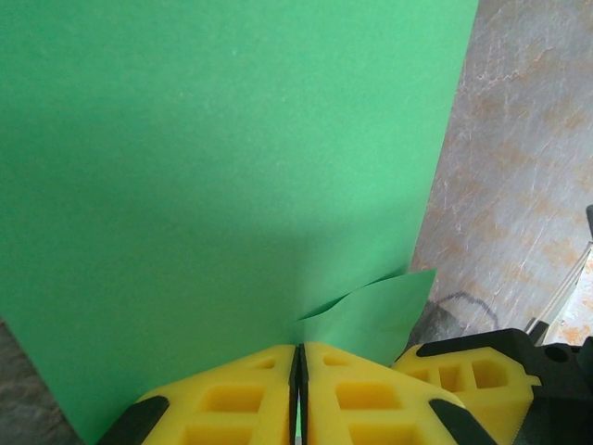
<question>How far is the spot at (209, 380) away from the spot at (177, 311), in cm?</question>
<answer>1.7 centimeters</answer>
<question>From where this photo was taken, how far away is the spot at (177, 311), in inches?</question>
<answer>2.5 inches</answer>
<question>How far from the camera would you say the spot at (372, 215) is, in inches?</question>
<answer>3.7 inches</answer>
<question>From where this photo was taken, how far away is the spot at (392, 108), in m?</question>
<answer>0.085 meters</answer>
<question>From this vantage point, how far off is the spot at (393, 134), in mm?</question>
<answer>89 millimeters</answer>
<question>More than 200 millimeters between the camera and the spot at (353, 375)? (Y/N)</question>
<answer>N</answer>
